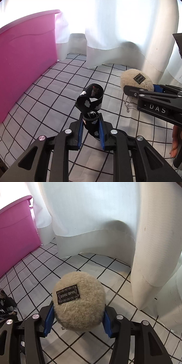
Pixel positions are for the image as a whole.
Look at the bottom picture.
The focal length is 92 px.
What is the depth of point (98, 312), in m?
0.085
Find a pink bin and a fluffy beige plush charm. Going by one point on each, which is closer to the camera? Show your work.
Pink bin: pixel (2, 250), depth ≈ 19.7 cm
Fluffy beige plush charm: pixel (78, 295), depth ≈ 8.9 cm
Compare the depths: 8.9 < 19.7
Closer: fluffy beige plush charm
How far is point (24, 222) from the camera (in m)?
0.198
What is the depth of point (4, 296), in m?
0.096
